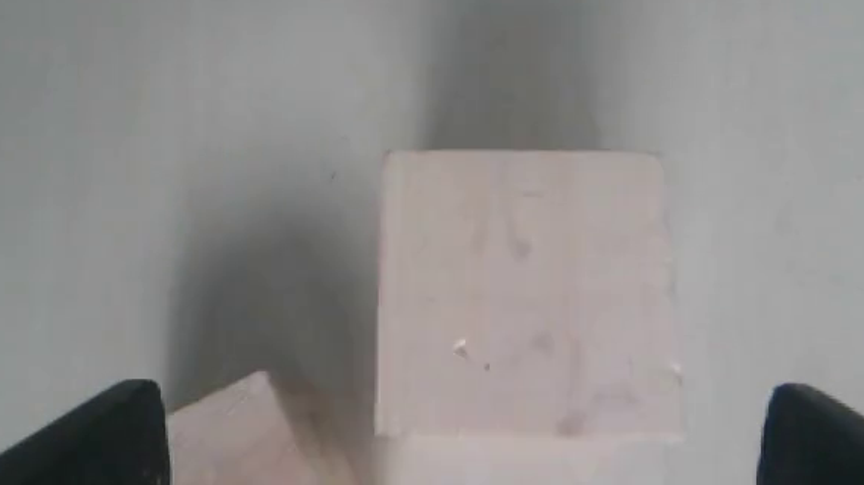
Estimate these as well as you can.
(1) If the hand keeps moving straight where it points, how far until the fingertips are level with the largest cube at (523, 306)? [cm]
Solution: approximately 7.5 centimeters
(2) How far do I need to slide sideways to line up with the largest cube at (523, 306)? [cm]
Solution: right by 1.7 centimeters
